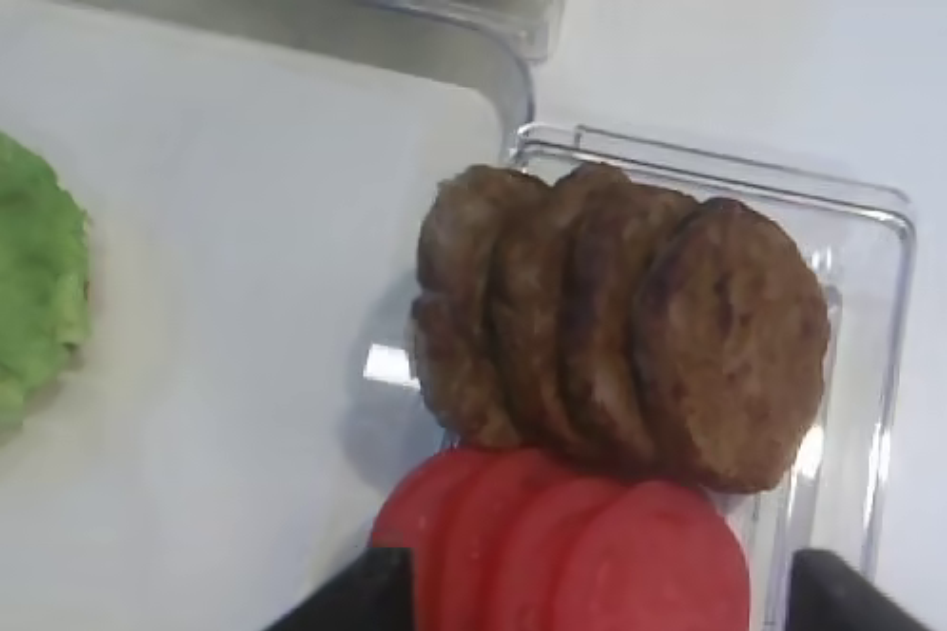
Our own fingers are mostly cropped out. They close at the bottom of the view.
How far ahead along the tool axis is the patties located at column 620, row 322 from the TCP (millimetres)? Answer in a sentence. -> Along the gripper's pointing direction, the patties located at column 620, row 322 lies ahead of the fingertips by 158 mm.
